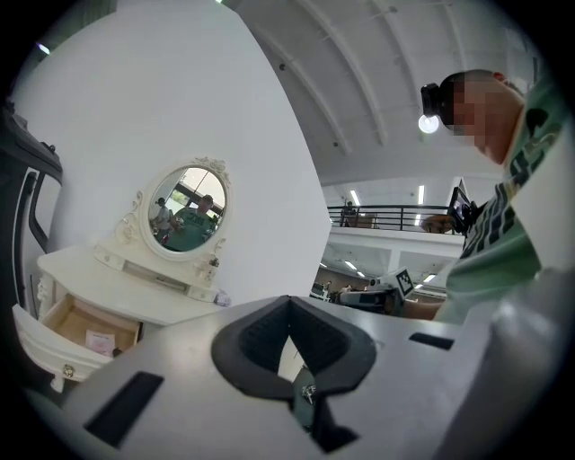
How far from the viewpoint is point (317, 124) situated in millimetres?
3658

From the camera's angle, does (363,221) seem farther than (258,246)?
Yes

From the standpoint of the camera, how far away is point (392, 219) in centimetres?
296.5

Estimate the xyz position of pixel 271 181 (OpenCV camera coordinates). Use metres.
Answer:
(-0.142, -0.417, 1.120)

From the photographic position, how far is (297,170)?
1355 mm

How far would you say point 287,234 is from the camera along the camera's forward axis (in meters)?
1.285

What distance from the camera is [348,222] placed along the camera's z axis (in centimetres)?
371.9

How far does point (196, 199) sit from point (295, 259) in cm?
104.6

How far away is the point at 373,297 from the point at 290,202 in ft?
3.781

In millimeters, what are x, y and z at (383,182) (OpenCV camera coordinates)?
(3234, -1621, 3917)

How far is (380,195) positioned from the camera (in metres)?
4.363

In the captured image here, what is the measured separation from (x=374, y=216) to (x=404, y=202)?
2.225m

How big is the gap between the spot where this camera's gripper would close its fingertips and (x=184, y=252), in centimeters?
88.8

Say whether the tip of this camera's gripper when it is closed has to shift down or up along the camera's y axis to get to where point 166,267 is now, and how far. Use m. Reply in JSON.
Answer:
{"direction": "down", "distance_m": 0.163}

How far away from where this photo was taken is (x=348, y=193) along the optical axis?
16.289ft

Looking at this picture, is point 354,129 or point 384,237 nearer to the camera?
point 384,237

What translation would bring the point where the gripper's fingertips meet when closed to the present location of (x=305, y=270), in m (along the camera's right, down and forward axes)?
(0.201, 0.427, 1.438)

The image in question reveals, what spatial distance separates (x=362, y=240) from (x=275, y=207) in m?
2.710

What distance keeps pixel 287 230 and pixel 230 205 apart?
1.922 ft

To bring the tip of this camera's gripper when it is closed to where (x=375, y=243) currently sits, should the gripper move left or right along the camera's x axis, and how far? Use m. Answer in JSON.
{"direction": "right", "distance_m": 1.993}

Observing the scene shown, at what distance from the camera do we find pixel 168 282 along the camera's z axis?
60.0 cm

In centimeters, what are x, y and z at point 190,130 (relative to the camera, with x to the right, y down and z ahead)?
(-62.4, -64.0, 63.7)

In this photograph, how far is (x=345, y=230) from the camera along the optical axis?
3423mm

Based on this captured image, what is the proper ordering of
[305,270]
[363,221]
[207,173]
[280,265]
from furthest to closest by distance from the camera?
[363,221], [305,270], [280,265], [207,173]

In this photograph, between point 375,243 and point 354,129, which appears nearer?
point 375,243

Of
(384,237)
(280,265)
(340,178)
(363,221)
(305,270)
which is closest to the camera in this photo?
(280,265)

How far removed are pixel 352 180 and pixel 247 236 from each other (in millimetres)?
4835
